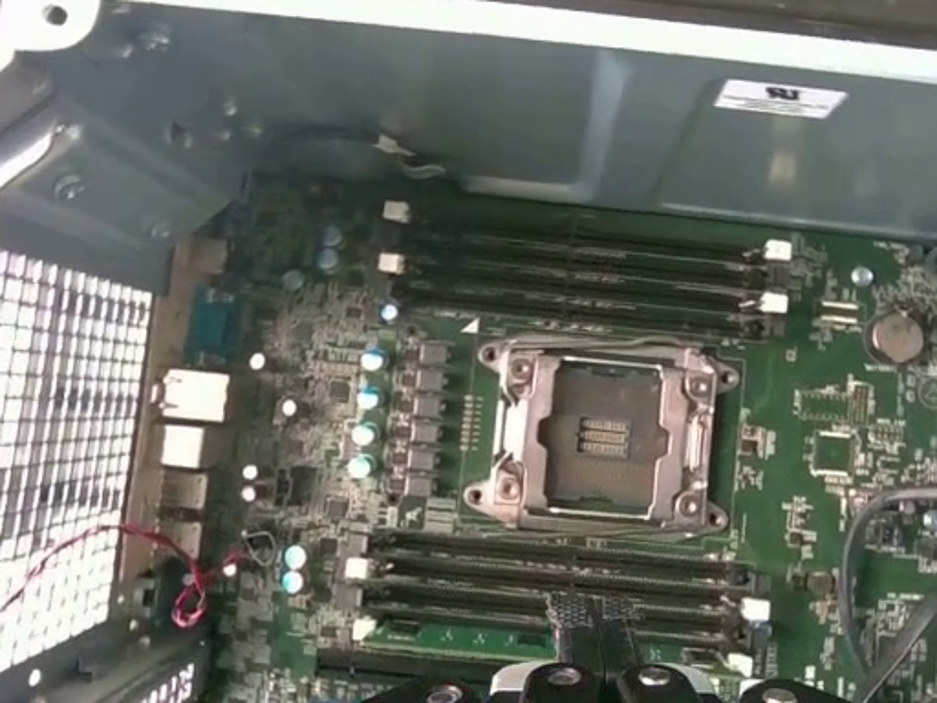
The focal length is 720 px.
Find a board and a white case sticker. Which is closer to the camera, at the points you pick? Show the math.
Board: pixel (826, 423), depth ≈ 29.1 cm
White case sticker: pixel (765, 97), depth ≈ 18.8 cm
Compare the depths: 18.8 < 29.1
Closer to the camera: white case sticker
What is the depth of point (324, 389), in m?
0.289
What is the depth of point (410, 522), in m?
0.285
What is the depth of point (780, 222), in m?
0.293
